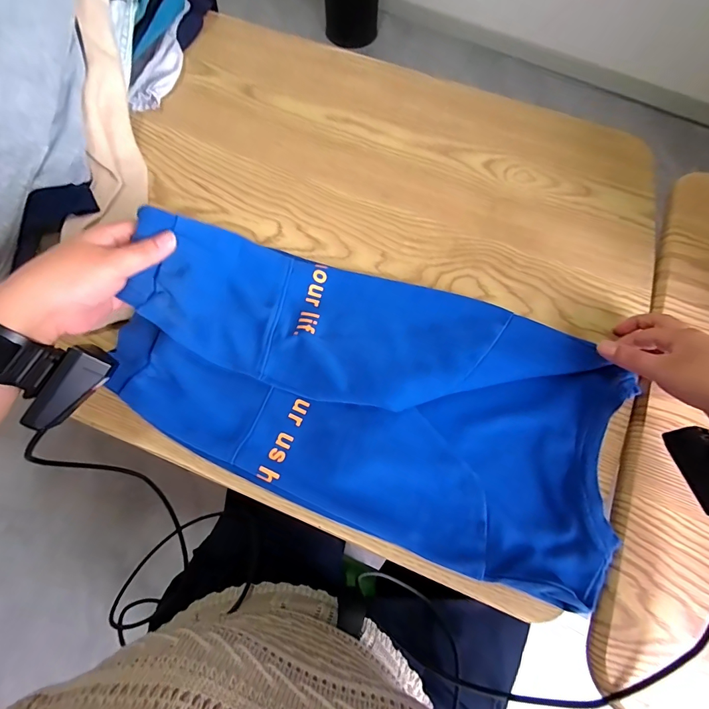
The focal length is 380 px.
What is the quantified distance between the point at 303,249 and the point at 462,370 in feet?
0.74

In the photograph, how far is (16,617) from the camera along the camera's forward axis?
3.066ft

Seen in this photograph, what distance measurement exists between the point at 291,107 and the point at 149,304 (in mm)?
365

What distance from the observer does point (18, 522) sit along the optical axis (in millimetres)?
1003

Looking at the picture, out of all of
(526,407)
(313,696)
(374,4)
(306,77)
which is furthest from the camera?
(374,4)

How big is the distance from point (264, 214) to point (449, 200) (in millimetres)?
226

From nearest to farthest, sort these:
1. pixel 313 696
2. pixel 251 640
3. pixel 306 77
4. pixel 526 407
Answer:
pixel 313 696 → pixel 251 640 → pixel 526 407 → pixel 306 77

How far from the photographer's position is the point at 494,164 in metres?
0.49

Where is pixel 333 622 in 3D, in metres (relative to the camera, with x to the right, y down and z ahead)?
(-0.022, 0.288, 0.409)

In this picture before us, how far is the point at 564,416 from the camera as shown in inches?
14.67

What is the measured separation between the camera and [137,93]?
1.611 ft

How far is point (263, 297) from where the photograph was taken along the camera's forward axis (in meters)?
0.38

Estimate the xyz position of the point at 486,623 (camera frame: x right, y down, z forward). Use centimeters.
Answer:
(17.3, 35.2, 49.9)

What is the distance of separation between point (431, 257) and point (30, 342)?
37.5cm

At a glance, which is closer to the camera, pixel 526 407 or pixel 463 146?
pixel 526 407

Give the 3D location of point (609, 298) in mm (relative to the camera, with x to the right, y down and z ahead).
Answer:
(282, -62, 422)

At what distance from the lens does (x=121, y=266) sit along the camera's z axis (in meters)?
0.30

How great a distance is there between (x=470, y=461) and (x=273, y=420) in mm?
190

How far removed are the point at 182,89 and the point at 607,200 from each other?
0.57 meters

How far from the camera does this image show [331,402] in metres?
0.36

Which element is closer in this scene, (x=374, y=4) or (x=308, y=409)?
(x=308, y=409)

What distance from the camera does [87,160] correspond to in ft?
1.40

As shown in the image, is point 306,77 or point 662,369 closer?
point 662,369
